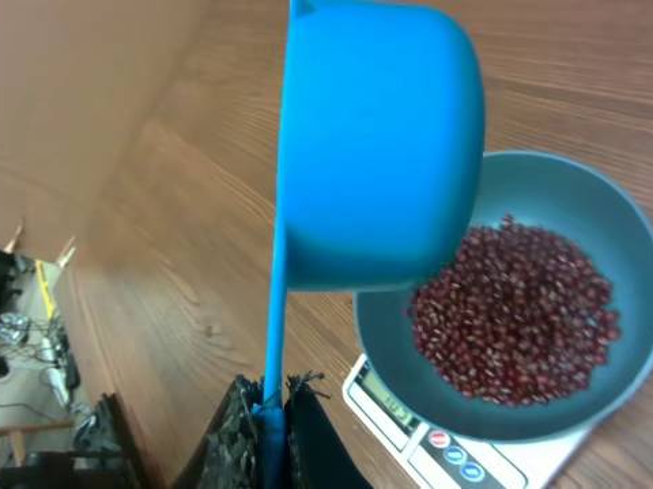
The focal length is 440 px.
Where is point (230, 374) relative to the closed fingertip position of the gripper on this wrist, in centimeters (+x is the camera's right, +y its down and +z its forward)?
(-10.1, 11.5, 40.4)

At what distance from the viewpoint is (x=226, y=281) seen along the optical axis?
555 mm

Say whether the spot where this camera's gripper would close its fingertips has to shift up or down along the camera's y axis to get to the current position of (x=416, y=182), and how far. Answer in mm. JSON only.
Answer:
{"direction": "up", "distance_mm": 48}

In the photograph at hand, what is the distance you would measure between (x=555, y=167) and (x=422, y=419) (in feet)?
0.527

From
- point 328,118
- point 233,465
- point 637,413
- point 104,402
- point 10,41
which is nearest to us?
point 233,465

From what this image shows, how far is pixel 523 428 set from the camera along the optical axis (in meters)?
0.251

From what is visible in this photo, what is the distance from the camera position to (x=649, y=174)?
12.74 inches

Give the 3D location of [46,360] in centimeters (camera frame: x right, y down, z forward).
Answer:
(-170.2, 71.1, 252.0)

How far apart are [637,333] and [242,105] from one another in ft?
1.879

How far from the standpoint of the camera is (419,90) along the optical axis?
0.099 meters

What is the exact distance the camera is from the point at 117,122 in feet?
2.756

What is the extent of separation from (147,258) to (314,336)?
378mm

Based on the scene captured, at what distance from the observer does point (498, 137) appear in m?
0.399

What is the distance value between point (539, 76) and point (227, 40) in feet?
1.842

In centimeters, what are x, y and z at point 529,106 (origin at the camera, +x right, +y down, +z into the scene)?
(17.2, -11.8, 39.1)

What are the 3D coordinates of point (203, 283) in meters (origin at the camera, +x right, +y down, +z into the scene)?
(-0.167, 0.052, 0.584)

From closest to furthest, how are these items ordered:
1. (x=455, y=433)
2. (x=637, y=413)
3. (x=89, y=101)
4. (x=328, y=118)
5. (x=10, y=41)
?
(x=328, y=118), (x=455, y=433), (x=637, y=413), (x=10, y=41), (x=89, y=101)

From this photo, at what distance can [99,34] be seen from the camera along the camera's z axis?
0.744m

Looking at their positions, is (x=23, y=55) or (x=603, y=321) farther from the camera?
(x=23, y=55)

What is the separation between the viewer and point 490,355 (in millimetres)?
293

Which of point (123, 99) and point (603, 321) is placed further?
point (123, 99)

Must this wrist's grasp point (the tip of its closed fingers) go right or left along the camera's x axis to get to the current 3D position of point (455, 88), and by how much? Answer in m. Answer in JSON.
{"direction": "right", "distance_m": 0.038}

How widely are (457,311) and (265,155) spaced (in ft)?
1.199

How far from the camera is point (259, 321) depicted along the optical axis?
0.499 metres

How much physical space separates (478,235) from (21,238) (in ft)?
2.840

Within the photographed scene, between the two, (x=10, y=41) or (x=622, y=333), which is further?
(x=10, y=41)

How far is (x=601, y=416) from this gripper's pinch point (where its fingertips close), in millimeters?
181
